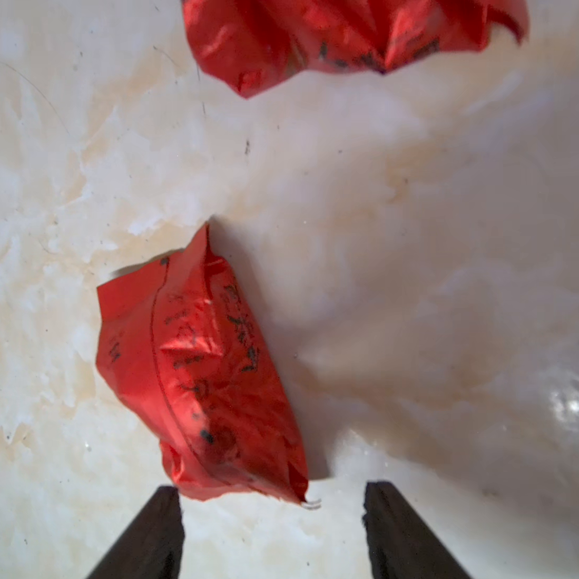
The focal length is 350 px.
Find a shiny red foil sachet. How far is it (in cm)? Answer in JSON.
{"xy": [199, 372], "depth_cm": 9.9}
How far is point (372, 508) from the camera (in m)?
0.093
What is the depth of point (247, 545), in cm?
14.1
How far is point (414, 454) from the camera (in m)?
0.109
